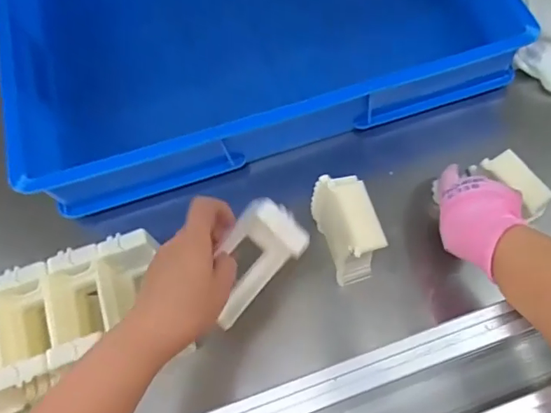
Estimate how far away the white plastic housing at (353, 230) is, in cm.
51.6
